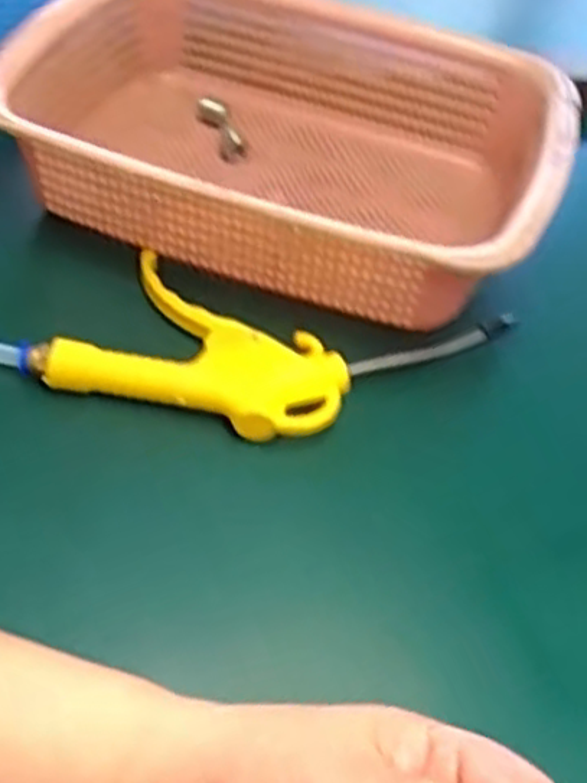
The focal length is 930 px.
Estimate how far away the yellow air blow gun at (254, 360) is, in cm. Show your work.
Endpoints: (27, 367), (512, 323)
Real span: about 23.5 cm
Span in pixels = sqrt((512 - 27)^2 + (367 - 323)^2) = 487 px
Distance from the camera = focal length * real span / span in pixels = 930 * 23.5 / 487 = 44.9 cm
